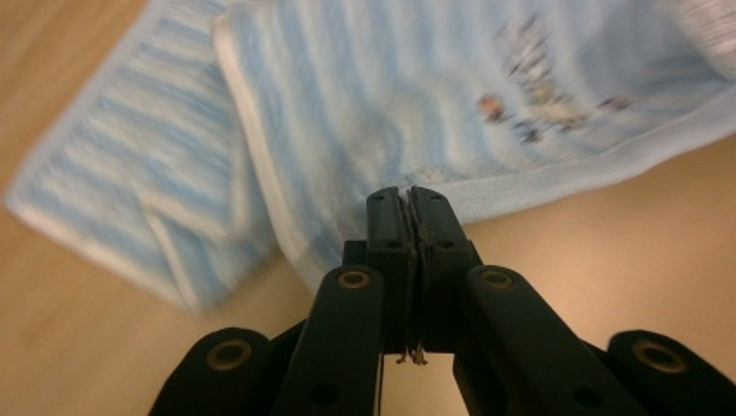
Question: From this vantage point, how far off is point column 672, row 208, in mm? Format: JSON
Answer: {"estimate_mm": 181}

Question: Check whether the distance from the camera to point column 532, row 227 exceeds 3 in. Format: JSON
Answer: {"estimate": true}

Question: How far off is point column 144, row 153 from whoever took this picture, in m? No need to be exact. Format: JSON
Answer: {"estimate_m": 0.20}

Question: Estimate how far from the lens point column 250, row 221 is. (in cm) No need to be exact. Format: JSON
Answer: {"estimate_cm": 19}

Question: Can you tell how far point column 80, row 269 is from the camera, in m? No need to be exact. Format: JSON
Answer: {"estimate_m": 0.18}

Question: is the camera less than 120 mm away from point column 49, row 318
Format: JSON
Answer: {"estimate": false}

